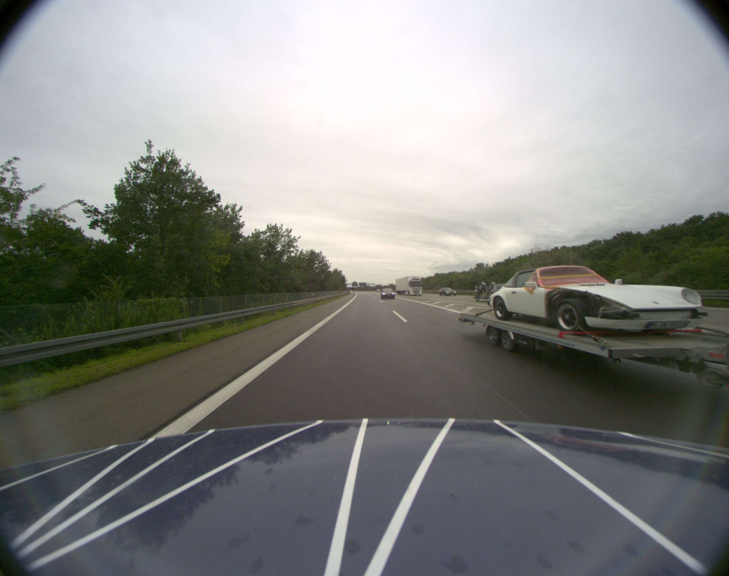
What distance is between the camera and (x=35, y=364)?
440 cm

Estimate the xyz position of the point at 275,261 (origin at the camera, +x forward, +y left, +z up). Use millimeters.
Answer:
(27982, 9871, 3180)

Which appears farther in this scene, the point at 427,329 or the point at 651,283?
the point at 427,329

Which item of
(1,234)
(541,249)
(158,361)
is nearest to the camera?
(158,361)

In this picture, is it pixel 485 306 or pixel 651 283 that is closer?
pixel 651 283

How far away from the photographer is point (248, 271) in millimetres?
23145

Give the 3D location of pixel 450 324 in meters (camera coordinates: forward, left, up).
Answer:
(11.07, -3.64, -1.47)

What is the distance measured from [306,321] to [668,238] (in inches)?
516

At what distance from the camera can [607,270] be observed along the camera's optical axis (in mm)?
3433

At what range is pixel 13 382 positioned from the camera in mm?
5351

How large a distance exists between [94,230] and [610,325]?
16471 mm

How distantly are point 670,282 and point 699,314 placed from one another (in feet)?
1.32

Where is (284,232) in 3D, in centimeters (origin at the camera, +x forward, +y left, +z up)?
(2761, 877, 633)

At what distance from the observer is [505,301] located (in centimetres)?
680

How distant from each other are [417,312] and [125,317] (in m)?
14.2

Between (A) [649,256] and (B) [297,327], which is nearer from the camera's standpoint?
(A) [649,256]

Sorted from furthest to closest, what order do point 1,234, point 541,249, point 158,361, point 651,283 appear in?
point 541,249
point 1,234
point 158,361
point 651,283

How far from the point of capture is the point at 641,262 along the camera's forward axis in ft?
9.92

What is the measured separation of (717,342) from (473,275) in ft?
197

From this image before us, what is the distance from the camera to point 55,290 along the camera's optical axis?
9.30 meters

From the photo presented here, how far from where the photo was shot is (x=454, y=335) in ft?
28.7

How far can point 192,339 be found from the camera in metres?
9.39

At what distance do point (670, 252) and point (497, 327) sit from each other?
3756 millimetres
